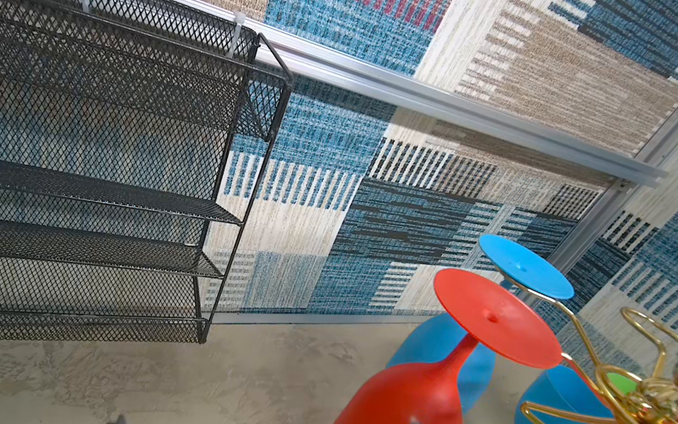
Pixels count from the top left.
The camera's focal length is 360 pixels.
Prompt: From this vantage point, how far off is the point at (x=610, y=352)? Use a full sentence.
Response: The camera is separated from the point at (x=610, y=352) by 82.7 centimeters.

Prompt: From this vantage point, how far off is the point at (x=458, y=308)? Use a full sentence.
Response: The camera is separated from the point at (x=458, y=308) by 22.7 centimeters.

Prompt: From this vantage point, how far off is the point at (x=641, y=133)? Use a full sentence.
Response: The camera is separated from the point at (x=641, y=133) by 78.8 centimeters.

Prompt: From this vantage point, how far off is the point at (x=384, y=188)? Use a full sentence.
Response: The camera is separated from the point at (x=384, y=188) by 60.3 centimeters.

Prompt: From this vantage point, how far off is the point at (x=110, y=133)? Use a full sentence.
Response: The camera is separated from the point at (x=110, y=133) by 37.3 centimeters.

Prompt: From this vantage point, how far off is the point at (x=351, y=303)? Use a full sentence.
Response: The camera is separated from the point at (x=351, y=303) by 71.3 centimeters.

